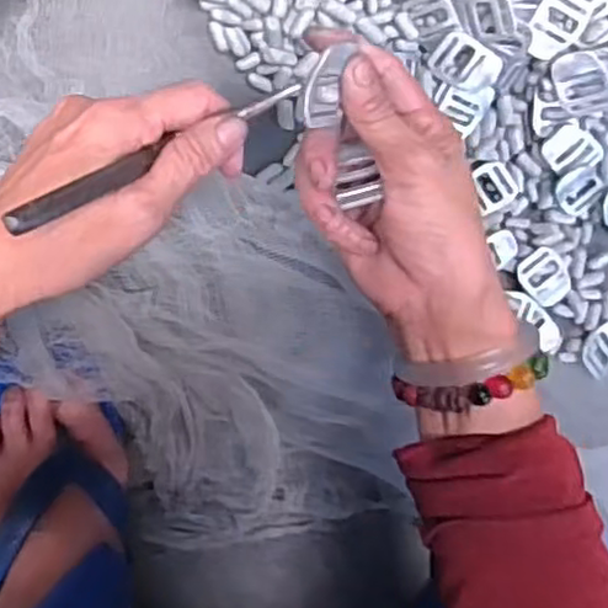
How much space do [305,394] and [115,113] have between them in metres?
0.220

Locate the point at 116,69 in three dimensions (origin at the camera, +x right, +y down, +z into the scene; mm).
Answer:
(-107, -134, 430)

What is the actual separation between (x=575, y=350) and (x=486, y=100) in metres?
0.181

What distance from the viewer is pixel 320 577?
1.865ft

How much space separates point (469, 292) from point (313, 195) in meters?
0.077

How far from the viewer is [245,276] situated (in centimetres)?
44.3

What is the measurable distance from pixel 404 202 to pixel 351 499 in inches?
10.13

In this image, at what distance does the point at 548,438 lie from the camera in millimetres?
357

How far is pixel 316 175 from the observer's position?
0.346 metres

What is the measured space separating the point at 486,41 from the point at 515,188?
0.104 m

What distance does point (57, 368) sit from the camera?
42.7cm

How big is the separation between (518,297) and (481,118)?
0.120 m

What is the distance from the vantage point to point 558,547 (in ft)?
1.151

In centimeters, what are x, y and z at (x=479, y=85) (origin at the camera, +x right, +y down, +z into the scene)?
(10.3, -13.1, 46.8)

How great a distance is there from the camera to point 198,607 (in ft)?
1.862

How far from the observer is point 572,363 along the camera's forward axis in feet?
1.840

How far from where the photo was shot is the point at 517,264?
1.730ft

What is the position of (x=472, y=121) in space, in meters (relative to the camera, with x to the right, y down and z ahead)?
(0.102, -0.113, 0.485)
